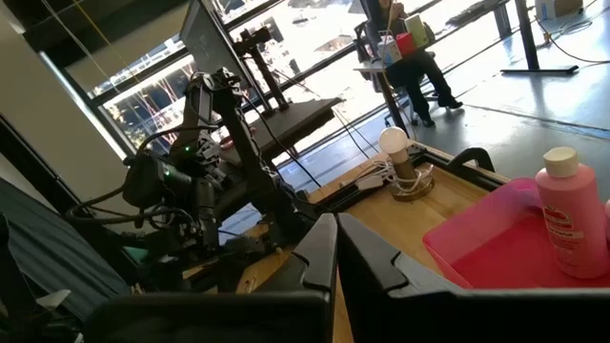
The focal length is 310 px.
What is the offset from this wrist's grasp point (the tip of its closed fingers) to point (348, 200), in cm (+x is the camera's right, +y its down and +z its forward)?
(8.0, 5.1, 64.4)

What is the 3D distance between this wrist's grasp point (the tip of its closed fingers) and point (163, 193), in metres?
0.361

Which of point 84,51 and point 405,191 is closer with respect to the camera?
point 405,191

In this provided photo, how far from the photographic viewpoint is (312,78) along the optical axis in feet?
11.513

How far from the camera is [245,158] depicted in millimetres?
696

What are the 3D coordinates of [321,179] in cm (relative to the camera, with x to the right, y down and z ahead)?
(10.5, 7.7, 314.2)

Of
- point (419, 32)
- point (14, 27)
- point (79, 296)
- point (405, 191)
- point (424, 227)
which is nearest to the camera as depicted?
point (424, 227)

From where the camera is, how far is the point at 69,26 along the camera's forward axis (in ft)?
9.873

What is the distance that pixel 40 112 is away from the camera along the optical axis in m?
2.993

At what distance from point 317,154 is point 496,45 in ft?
8.499

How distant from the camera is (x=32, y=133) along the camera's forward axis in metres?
2.991

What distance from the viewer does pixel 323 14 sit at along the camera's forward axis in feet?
11.010

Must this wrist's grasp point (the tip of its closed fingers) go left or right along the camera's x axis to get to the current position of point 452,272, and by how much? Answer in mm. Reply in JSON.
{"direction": "right", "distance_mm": 170}

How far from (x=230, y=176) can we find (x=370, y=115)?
111.98 inches

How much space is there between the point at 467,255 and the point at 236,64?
89.1 centimetres

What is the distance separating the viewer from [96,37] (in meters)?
3.120

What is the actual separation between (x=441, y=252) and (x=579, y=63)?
310.2cm

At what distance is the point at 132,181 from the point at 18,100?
11.930 feet

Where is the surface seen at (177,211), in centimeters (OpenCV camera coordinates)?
(-17.8, 5.2, 41.0)

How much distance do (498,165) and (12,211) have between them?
372.2 centimetres

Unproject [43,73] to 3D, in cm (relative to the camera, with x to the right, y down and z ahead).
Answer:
(-260.1, -95.2, 296.1)

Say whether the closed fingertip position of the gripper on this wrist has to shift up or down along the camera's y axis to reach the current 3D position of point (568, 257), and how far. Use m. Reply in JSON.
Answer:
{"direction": "down", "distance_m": 0.081}

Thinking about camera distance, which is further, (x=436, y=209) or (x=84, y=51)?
(x=84, y=51)

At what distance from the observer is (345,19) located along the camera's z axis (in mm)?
3411

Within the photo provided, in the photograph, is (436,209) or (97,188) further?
(97,188)

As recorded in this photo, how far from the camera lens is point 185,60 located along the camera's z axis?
3.365 meters

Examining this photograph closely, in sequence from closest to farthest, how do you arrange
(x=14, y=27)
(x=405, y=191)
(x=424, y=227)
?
1. (x=424, y=227)
2. (x=405, y=191)
3. (x=14, y=27)
